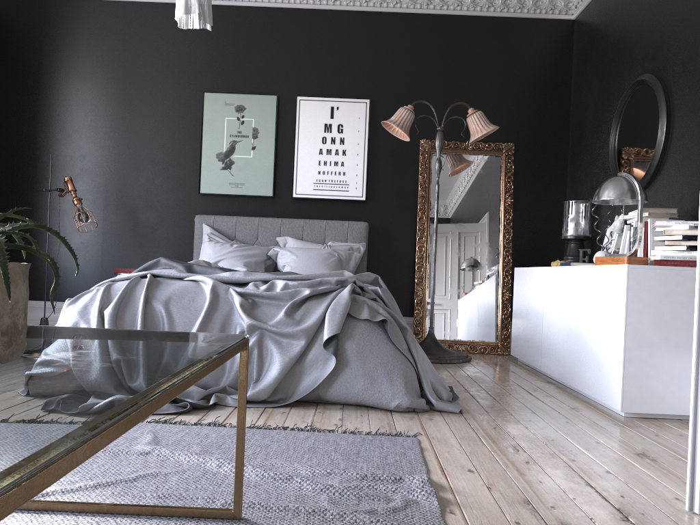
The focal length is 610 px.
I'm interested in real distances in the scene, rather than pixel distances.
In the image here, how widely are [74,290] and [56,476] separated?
6.30m

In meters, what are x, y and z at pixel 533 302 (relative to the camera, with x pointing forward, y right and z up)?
(5.18, 1.57, -0.24)

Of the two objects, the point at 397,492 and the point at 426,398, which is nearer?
the point at 397,492

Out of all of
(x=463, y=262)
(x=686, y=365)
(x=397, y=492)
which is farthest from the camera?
(x=463, y=262)

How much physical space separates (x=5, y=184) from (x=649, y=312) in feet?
20.4

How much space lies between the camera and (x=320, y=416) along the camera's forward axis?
3206 mm

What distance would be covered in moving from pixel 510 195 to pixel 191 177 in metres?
3.35

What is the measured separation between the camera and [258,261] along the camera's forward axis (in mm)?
5745

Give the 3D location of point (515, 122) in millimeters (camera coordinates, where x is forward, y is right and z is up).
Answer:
(6367, 1741, 1603)

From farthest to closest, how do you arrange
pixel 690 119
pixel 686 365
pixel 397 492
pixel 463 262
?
1. pixel 463 262
2. pixel 690 119
3. pixel 686 365
4. pixel 397 492

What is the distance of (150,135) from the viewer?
6.39 metres

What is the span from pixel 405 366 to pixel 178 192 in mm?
3843

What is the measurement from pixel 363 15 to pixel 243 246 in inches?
109

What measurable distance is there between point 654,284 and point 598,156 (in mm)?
2483

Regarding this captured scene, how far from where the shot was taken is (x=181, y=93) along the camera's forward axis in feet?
20.9

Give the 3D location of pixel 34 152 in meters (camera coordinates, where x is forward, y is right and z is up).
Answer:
(6.39, -3.33, 1.29)

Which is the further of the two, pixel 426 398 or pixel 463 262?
pixel 463 262

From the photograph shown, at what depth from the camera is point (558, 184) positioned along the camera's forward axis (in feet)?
20.9

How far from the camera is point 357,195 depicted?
6328mm

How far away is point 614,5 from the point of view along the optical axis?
211 inches

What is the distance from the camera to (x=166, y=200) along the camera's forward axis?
6387 mm

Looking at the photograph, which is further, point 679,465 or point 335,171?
point 335,171

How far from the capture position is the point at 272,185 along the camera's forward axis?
6330 mm
